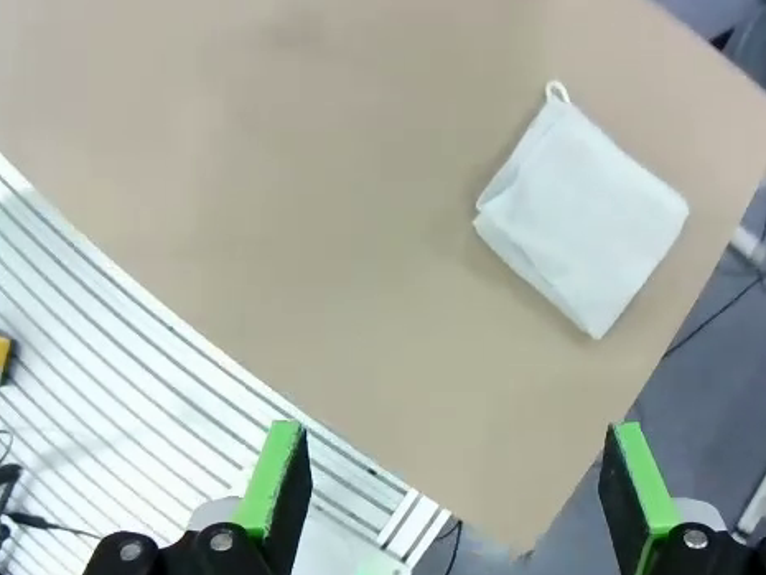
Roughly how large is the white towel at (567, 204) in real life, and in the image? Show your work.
True size ≈ 18.3 cm
Opposite edges: (511, 155), (648, 274)
Size in the image = √((648 − 511)² + (274 − 155)²) = 181 px
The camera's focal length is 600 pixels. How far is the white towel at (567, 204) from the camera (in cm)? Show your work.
Distance = focal length × true size ÷ size in the image = 600 × 18.3 ÷ 181 = 60.7 cm
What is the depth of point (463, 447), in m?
0.570
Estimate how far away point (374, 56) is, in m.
0.593
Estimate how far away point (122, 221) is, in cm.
55.1
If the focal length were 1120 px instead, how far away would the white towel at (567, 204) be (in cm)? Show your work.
Distance = focal length × true size ÷ size in the image = 1120 × 18.3 ÷ 181 = 113.2 cm
